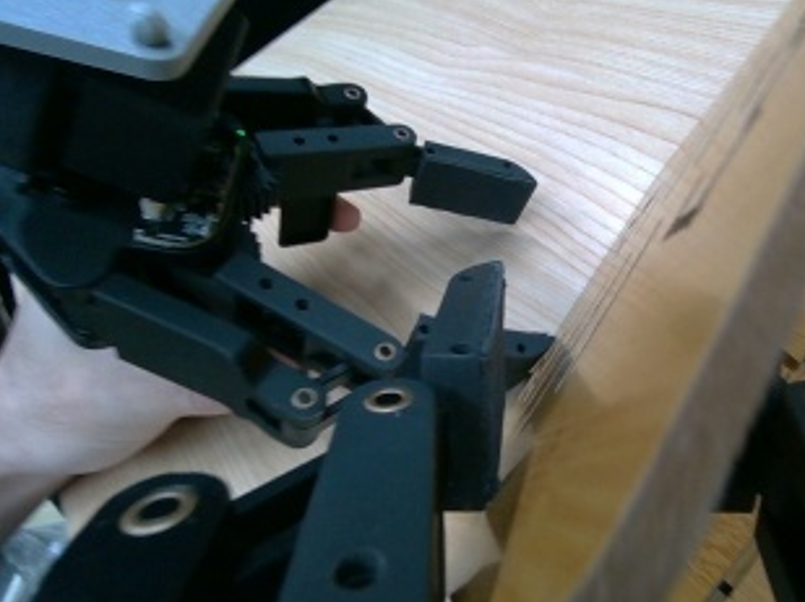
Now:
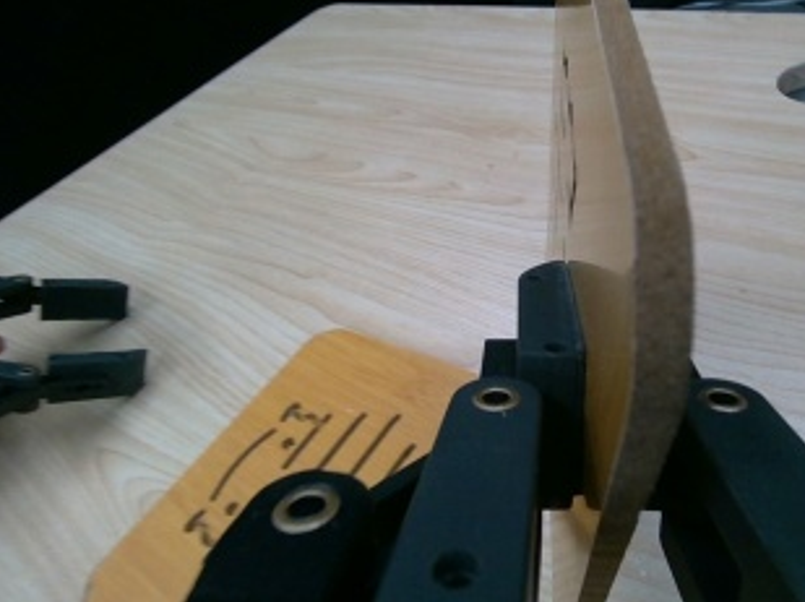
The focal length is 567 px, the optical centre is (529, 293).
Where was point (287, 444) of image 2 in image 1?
out of view
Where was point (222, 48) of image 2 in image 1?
out of view
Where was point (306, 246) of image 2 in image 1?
[703, 81]
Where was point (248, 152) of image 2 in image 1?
out of view
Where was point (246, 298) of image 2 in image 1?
[625, 148]
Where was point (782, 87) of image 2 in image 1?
out of view
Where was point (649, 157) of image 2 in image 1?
moved
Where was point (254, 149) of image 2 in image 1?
out of view
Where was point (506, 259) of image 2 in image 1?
out of view
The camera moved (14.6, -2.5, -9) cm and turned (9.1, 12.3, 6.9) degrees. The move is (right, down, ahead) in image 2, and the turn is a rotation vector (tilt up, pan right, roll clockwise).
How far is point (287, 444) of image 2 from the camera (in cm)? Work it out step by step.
Match in image 1: out of view, so can't triangulate
Depth ~ 23.9 cm
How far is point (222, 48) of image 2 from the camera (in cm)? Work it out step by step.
Match in image 1: out of view, so can't triangulate
Depth ~ 76.9 cm
